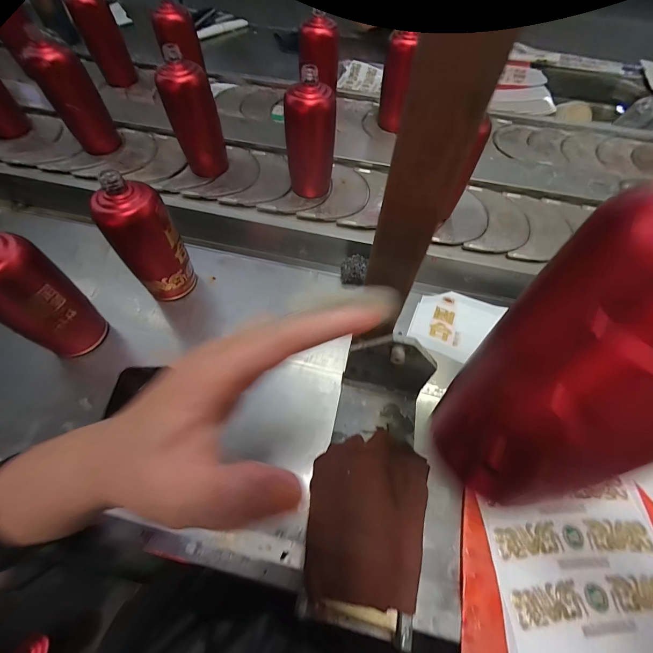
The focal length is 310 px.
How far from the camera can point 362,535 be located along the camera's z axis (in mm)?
299

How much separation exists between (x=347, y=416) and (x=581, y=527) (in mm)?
278

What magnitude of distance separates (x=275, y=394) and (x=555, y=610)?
363 mm

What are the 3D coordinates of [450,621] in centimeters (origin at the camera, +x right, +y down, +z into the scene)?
(11.9, 28.5, 29.5)

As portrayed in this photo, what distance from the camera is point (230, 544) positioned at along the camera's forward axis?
319 mm

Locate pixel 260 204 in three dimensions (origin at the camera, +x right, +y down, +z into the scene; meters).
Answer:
(-0.123, -0.228, 0.571)

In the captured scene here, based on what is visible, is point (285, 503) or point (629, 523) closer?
point (285, 503)

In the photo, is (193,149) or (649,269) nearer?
(649,269)

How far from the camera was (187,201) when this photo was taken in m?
0.560

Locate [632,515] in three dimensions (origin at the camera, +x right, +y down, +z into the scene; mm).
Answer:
(344, 212, 344)

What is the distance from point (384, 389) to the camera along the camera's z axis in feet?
1.334

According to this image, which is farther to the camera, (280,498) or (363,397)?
(363,397)

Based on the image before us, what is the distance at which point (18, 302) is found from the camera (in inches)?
14.78

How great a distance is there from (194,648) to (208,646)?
0.044 ft

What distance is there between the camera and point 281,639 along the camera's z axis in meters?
0.292

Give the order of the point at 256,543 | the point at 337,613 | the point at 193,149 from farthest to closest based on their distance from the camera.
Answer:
the point at 193,149, the point at 256,543, the point at 337,613

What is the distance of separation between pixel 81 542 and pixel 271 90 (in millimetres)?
967

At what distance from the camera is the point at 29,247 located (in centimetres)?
33.6

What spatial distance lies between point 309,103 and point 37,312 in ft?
1.517

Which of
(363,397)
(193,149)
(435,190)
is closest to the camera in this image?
(435,190)

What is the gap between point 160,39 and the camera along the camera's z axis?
0.622m

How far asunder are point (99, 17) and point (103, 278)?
2.285 feet

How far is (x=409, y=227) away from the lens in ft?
0.703
